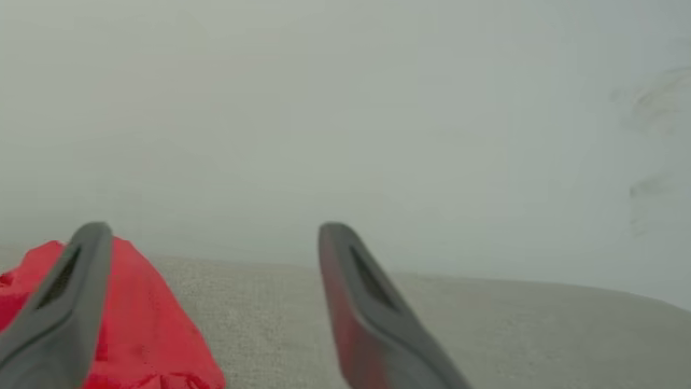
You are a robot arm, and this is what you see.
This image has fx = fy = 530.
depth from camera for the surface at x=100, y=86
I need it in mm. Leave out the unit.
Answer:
505
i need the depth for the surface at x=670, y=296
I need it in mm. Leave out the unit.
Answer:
684
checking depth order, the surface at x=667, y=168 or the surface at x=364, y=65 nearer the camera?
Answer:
surface at x=364, y=65
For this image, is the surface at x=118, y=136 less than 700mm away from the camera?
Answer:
yes
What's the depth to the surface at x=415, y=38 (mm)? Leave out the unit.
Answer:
533
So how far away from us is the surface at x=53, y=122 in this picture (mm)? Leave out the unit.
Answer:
511
